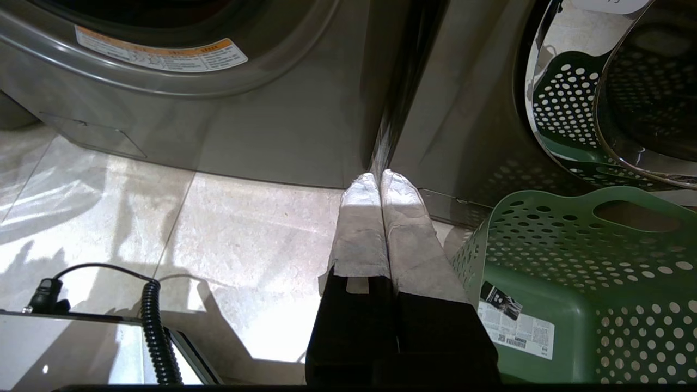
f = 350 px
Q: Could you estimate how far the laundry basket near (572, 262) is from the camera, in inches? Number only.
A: 24.4
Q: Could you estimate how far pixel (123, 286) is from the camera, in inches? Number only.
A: 26.4
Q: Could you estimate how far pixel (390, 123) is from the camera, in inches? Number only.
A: 22.3
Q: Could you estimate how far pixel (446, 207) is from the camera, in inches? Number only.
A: 26.7
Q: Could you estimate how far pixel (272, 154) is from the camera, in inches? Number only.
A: 25.3
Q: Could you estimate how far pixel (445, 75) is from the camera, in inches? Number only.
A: 15.6
